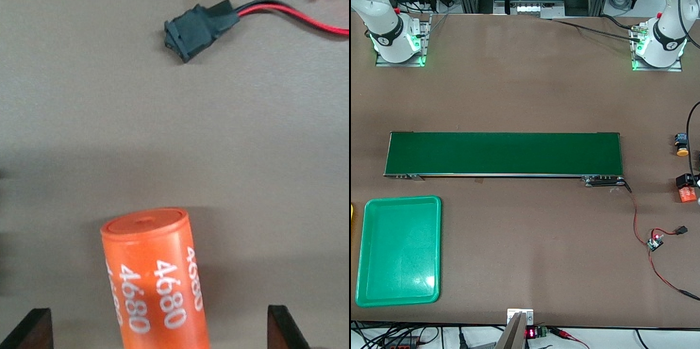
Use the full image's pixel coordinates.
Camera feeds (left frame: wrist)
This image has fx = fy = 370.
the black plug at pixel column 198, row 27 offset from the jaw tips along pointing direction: 0.033 m.
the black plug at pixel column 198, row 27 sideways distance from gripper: Right: 0.017 m.
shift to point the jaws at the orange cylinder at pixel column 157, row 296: Left: 0.003 m; up: 0.004 m.
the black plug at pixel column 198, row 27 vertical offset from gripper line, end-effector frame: Up: 0.135 m.
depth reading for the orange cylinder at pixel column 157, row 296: 0.175 m.
